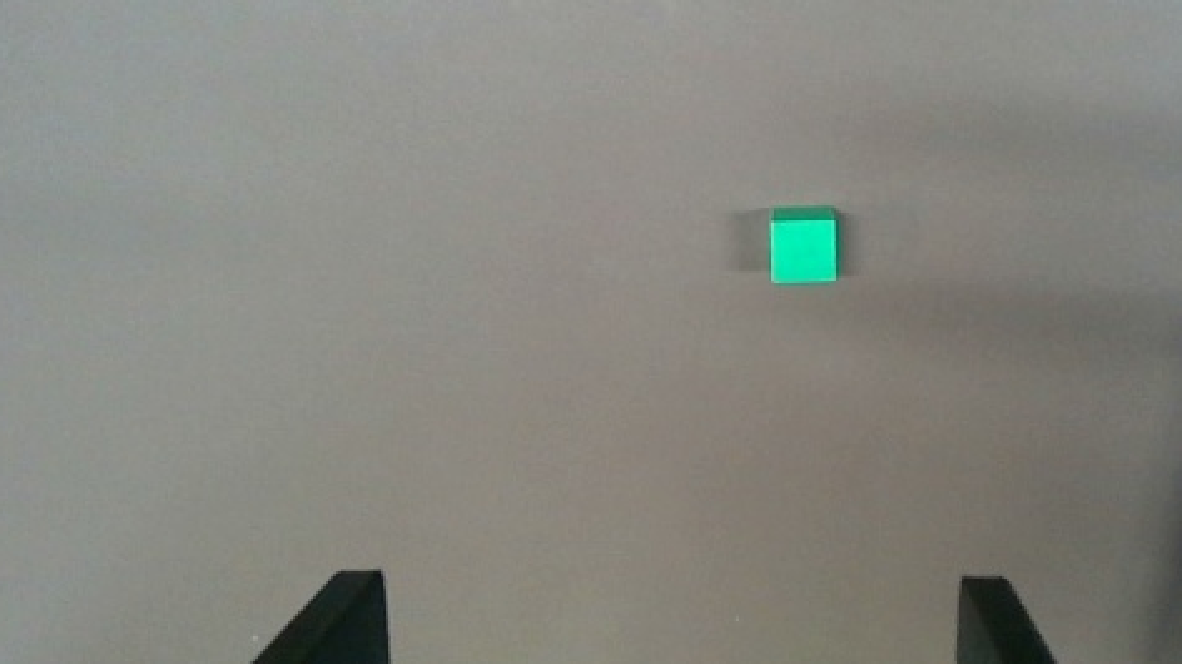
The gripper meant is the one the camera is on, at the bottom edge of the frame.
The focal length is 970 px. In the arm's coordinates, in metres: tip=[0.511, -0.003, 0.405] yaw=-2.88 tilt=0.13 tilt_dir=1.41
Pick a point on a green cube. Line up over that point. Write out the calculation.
Green cube: pixel (802, 249)
Going straight down, the gripper lands at: (753, 245)
Error right in the image ≈ 0.026 m
Error up in the image ≈ -0.001 m
Image right, in the arm's axes = (cos(yaw), sin(yaw)) = (cos(-2.88), sin(-2.88)) = (-0.966, -0.259)
Image up, in the arm's axes = (-sin(yaw), cos(yaw)) = (0.259, -0.966)
Move = error right × image right + error up × image up = 0.026 × (-0.966, -0.259) + (-0.001) × (0.259, -0.966) = (-0.025, -0.006) m
New position = tip + move = (0.511, -0.003) + (-0.025, -0.006) = (0.486, -0.009) m
Length of the move = √((-0.025)² + (-0.006)²) = 0.026 m
Already lined up (within 0.02 m)? 0.026 ≥ 0.02, so no
